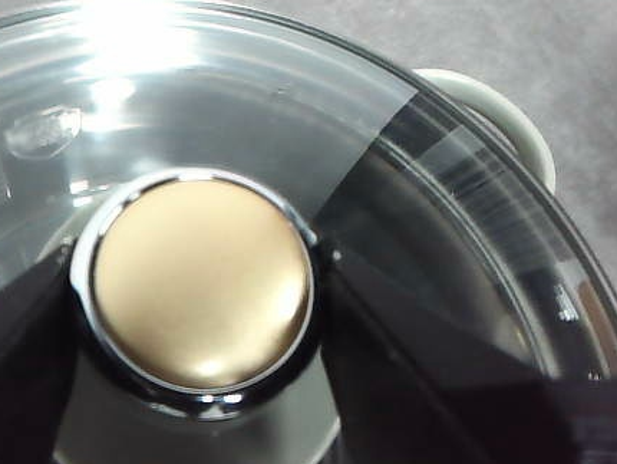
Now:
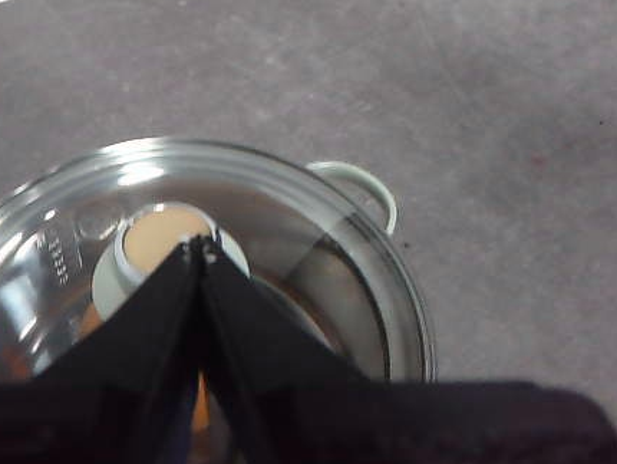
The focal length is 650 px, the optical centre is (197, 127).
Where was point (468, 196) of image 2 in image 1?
[561, 119]
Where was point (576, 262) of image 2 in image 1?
out of view
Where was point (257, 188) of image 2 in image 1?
[323, 109]
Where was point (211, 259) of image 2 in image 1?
on the gripper
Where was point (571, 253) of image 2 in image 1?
out of view
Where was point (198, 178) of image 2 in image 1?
[221, 79]
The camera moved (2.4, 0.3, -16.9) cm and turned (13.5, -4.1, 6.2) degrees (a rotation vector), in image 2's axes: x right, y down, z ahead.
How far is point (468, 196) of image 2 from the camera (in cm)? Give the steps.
Same point in image 1: (561, 119)
Lens distortion: small
With the camera's turn undone = (561, 119) rotated by (-13.5, 4.1, -6.2) degrees = (638, 232)
Parallax in x = 638 − 468 = 170 px
Pixels from centre = 638 − 197 = 441 px
Depth = (focal length × move right − pixels from centre × move ahead) / parallax = (650 × 2.4 − 441 × (-16.9)) / 170 = (1560 − (-7452.9)) / 170 = 9012.9 / 170 = 53.0 cm
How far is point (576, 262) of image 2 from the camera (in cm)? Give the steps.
Same point in image 1: out of view, so can't triangulate
Estimated depth ≈ 48.2 cm
